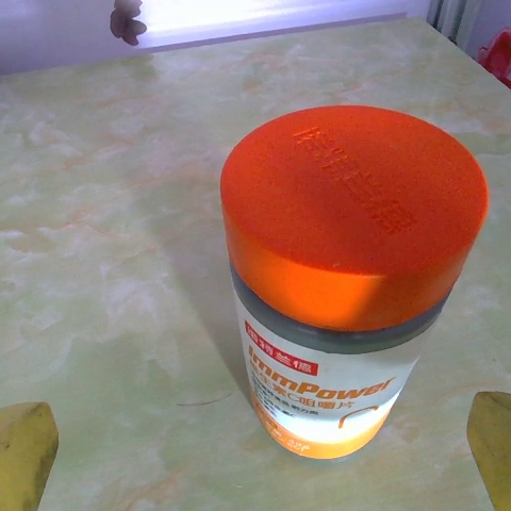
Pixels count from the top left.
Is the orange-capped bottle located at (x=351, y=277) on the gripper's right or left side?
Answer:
I'm going with right.
